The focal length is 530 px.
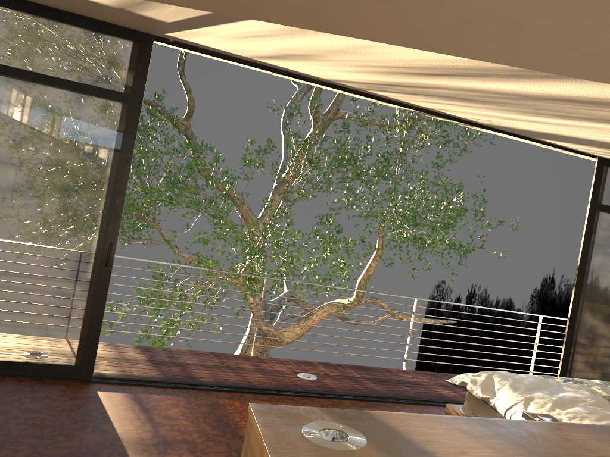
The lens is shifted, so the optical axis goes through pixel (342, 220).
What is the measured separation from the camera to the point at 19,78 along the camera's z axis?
137 inches

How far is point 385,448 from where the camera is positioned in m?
1.10

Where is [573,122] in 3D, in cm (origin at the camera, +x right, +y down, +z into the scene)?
(138, -58, 312)

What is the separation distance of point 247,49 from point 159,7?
826 millimetres

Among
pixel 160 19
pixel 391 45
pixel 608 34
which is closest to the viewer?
pixel 608 34

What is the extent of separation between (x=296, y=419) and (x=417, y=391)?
397cm

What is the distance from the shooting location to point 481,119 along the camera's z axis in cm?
421

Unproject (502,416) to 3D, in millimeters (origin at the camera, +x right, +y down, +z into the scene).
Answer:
(1021, 1246, 3350)

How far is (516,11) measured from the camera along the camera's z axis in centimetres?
162

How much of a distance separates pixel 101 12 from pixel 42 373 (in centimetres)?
242

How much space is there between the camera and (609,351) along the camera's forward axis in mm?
5171

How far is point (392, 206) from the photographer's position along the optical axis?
818cm

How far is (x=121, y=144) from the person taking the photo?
3687 millimetres

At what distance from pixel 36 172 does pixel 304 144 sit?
4840 mm

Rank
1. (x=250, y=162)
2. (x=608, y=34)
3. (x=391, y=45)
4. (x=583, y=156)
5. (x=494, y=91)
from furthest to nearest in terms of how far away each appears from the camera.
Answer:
(x=250, y=162), (x=583, y=156), (x=494, y=91), (x=391, y=45), (x=608, y=34)

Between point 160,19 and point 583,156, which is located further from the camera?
point 583,156

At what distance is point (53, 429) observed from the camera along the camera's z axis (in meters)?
2.94

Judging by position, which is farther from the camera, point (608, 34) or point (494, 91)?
point (494, 91)

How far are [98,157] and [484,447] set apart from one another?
331 cm

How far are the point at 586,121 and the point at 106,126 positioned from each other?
10.1 feet

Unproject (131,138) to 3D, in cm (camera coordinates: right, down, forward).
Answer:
(-148, -58, 370)

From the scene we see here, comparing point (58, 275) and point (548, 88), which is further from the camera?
point (58, 275)

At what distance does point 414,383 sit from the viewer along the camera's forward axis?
513cm
